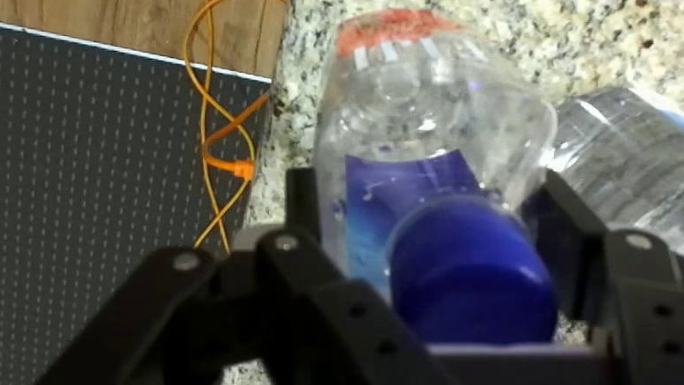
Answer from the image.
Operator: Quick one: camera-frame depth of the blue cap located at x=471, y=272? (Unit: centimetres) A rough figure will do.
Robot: 12 centimetres.
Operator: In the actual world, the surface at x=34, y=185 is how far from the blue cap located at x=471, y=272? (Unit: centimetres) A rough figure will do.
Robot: 129 centimetres.
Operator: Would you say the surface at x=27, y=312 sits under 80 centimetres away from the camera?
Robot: No.
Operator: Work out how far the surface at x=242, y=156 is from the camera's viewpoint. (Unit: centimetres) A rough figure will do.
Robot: 123 centimetres.
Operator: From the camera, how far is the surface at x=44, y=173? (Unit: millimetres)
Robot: 1234 millimetres.
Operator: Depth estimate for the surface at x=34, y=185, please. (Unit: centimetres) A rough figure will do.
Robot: 124 centimetres.
